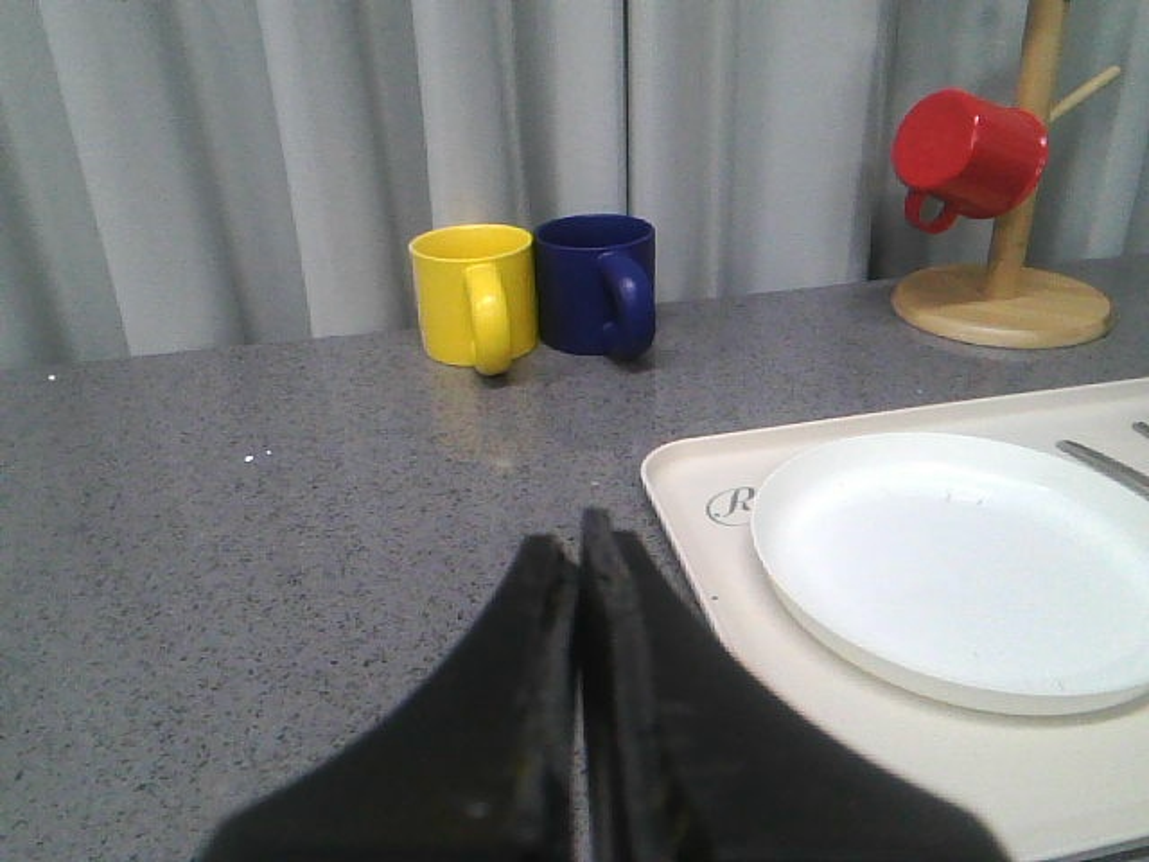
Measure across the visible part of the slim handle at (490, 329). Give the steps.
True span ~ 7.3 cm
Opposite edges: (483, 265), (495, 374)
Apparent span = sqrt((495 - 483)**2 + (374 - 265)**2) = 110 px
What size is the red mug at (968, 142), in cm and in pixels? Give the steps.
True span ~ 8.8 cm
Opposite edges: (957, 90), (986, 218)
Apparent span = sqrt((986 - 957)**2 + (218 - 90)**2) = 131 px
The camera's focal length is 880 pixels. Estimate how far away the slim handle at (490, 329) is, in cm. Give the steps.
Depth = focal length * true span / apparent span = 880 * 7.3 / 110 = 58.4 cm
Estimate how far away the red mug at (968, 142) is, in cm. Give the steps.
Depth = focal length * true span / apparent span = 880 * 8.8 / 131 = 59.1 cm
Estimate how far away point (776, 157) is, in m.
0.693
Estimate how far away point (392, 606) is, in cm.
39.9
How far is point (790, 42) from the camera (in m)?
0.656
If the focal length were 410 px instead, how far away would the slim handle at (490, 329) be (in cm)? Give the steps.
Depth = focal length * true span / apparent span = 410 * 7.3 / 110 = 27.2 cm
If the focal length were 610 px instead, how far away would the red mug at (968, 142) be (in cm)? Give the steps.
Depth = focal length * true span / apparent span = 610 * 8.8 / 131 = 41.0 cm
